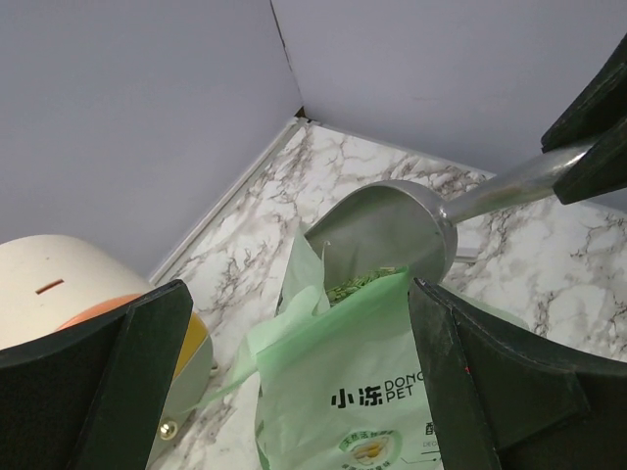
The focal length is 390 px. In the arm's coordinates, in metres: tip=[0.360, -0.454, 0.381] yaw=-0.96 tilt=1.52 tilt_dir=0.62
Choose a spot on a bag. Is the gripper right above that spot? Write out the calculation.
Bag: pixel (343, 405)
Spot straight below the gripper: (343, 376)
Gap right in the image ≈ -0.003 m
Gap up in the image ≈ -0.013 m
Image right, in the arm's axes = (cos(yaw), sin(yaw)) = (cos(-0.96), sin(-0.96)) = (0.574, -0.819)
Image up, in the arm's axes = (-sin(yaw), cos(yaw)) = (0.819, 0.574)
Move = gap right * image right + gap up * image up = -0.003 * (0.574, -0.819) + (-0.013) * (0.819, 0.574) = (-0.012, -0.005) m
Target = tip + move = (0.360, -0.454) + (-0.012, -0.005) = (0.348, -0.459) m
Length of the move = sqrt((-0.012)^2 + (-0.005)^2) = 0.013 m
Lined up (within 0.02 m)? 0.013 < 0.02, so yes
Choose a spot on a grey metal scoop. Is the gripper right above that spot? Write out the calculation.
Grey metal scoop: pixel (393, 222)
Spot straight below the gripper: (343, 376)
Gap right in the image ≈ 0.043 m
Gap up in the image ≈ 0.084 m
Image right, in the arm's axes = (cos(yaw), sin(yaw)) = (cos(-0.96), sin(-0.96)) = (0.574, -0.819)
Image up, in the arm's axes = (-sin(yaw), cos(yaw)) = (0.819, 0.574)
Move = gap right * image right + gap up * image up = 0.043 * (0.574, -0.819) + 0.084 * (0.819, 0.574) = (0.093, 0.013) m
Target = tip + move = (0.360, -0.454) + (0.093, 0.013) = (0.453, -0.441) m
Length of the move = sqrt(0.093^2 + 0.013^2) = 0.094 m
Lined up (within 0.02 m)? 0.094 >= 0.02, so no
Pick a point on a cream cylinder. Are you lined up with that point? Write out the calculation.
Cream cylinder: pixel (55, 276)
Spot straight below the gripper: (343, 376)
Gap right in the image ≈ -0.264 m
Gap up in the image ≈ 0.111 m
Image right, in the arm's axes = (cos(yaw), sin(yaw)) = (cos(-0.96), sin(-0.96)) = (0.574, -0.819)
Image up, in the arm's axes = (-sin(yaw), cos(yaw)) = (0.819, 0.574)
Move = gap right * image right + gap up * image up = -0.264 * (0.574, -0.819) + 0.111 * (0.819, 0.574) = (-0.061, 0.280) m
Target = tip + move = (0.360, -0.454) + (-0.061, 0.280) = (0.299, -0.174) m
Length of the move = sqrt((-0.061)^2 + 0.280^2) = 0.287 m
Lined up (within 0.02 m)? 0.287 >= 0.02, so no
